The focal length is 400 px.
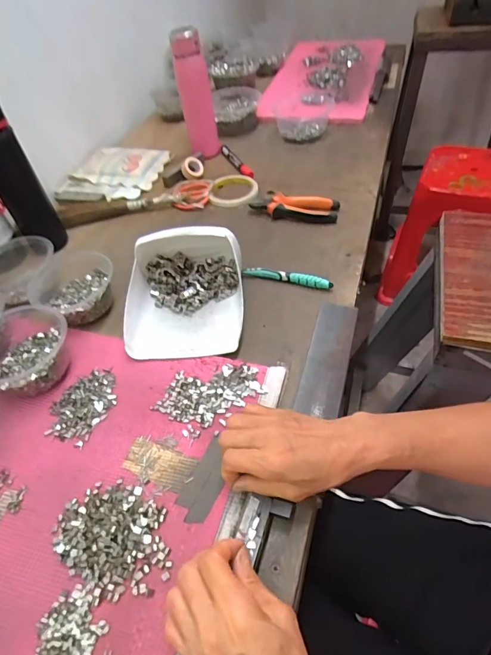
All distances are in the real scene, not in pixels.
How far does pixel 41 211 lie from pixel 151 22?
634 mm

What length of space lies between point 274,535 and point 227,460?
0.288ft

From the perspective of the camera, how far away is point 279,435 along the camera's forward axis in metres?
0.344

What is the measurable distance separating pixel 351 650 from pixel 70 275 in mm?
605

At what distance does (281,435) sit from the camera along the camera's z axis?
34.4cm

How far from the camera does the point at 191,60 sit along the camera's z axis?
741 millimetres

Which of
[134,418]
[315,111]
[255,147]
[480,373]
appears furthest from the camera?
[315,111]

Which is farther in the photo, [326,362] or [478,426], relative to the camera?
[326,362]

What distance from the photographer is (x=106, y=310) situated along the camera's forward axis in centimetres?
57.4

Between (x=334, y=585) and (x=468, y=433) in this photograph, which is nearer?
(x=468, y=433)

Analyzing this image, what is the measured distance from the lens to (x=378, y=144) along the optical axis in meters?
0.831

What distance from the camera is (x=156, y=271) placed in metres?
0.580

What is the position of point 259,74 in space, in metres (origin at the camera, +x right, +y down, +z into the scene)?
(0.039, -0.704, 1.128)

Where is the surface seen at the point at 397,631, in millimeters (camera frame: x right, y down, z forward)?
(173, 346, 461)

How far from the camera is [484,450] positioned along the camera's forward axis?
349 mm

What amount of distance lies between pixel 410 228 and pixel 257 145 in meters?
0.641

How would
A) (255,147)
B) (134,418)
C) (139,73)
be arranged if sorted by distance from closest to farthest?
(134,418)
(255,147)
(139,73)

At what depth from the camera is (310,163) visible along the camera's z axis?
2.621ft

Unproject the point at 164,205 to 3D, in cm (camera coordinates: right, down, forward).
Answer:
(-15.1, -22.6, 75.1)

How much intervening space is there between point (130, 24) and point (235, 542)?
1146mm

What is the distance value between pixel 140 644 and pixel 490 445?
33.1cm

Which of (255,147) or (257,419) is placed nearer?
(257,419)

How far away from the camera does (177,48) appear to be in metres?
0.733
